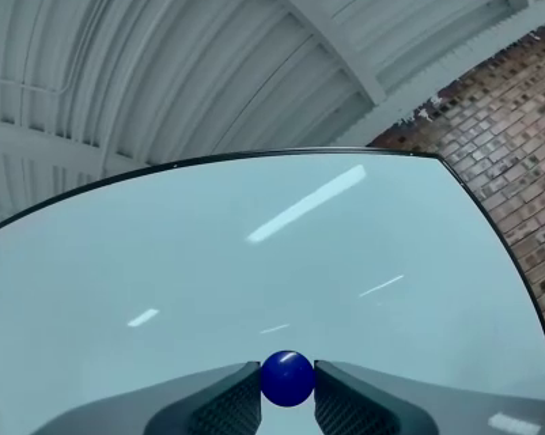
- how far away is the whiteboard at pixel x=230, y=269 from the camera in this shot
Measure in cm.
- Around 20.5 centimeters.
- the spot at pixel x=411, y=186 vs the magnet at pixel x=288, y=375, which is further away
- The spot at pixel x=411, y=186.
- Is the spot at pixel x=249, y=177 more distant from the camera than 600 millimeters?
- No.
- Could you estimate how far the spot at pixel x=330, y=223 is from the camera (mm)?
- Around 247 millimeters.
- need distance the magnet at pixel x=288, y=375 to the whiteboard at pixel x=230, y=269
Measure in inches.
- Around 5.3 inches.
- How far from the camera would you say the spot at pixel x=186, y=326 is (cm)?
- Around 16.6 centimeters.
